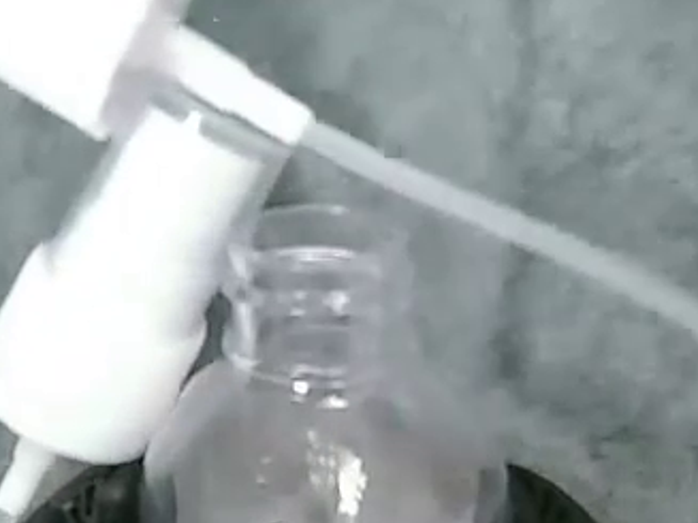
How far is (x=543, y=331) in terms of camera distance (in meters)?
0.136

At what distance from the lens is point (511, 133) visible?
0.128 metres

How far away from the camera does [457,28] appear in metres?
0.125

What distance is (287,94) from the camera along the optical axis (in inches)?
4.91

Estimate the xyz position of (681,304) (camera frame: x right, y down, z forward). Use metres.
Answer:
(0.047, 0.006, 0.135)

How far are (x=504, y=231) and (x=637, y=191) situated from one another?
18mm

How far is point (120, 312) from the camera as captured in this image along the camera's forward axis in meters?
0.122

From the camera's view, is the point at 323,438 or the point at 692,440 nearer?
the point at 323,438

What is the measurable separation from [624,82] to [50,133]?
0.075 m

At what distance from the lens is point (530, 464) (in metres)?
0.141

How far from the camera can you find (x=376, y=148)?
0.128m

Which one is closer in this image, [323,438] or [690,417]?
[323,438]

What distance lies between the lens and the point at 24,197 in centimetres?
12.9

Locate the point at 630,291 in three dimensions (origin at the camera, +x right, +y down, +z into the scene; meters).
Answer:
(0.039, 0.004, 0.134)

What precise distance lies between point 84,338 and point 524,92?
0.065 meters

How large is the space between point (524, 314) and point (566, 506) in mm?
29

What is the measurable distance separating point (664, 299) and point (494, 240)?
0.026 meters

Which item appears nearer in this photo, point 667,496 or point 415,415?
point 415,415

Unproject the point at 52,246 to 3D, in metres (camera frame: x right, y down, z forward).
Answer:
(-0.038, -0.002, 0.125)

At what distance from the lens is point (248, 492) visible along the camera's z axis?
111 millimetres

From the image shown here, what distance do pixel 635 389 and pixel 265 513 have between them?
6.0 cm
